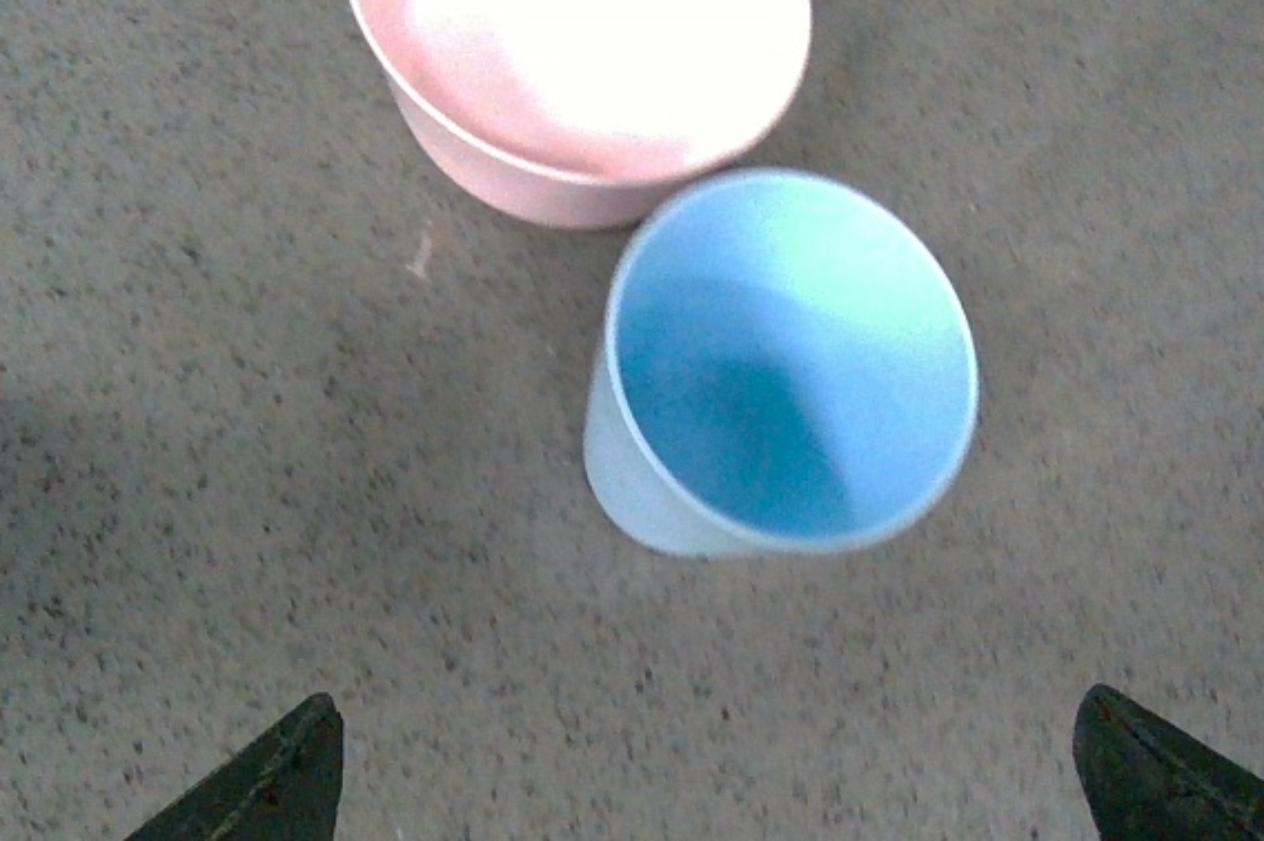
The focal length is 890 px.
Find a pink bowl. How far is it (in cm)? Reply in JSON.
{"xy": [570, 94], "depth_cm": 25.8}
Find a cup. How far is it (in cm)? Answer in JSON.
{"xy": [757, 454], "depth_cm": 24.8}
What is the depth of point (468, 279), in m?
0.241
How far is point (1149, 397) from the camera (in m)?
0.290
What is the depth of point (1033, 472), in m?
0.273
